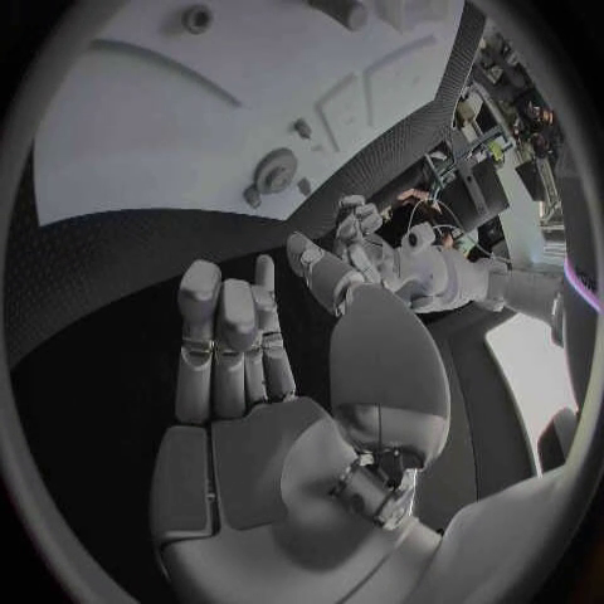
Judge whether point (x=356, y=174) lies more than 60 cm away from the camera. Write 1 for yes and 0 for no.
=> 0
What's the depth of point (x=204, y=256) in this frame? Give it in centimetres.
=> Looks like 28.4 cm.
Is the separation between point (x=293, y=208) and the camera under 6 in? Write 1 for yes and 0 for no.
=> 0
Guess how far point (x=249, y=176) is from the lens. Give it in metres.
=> 0.186 m from the camera.
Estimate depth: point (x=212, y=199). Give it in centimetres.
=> 17.7 cm from the camera.
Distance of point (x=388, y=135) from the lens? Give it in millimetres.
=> The depth is 249 mm.
